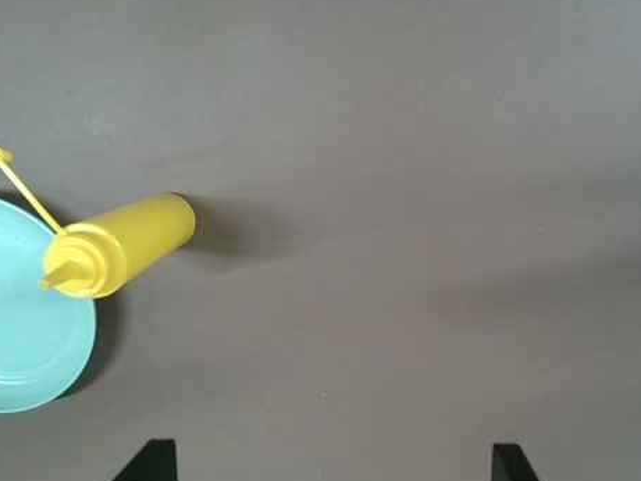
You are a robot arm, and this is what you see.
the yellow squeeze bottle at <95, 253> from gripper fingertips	8.9 in.
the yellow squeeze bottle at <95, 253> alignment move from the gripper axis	6.0 in to the left; 1.8 in up.
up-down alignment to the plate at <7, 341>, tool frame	2.0 in down.
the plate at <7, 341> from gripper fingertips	17.7 in.
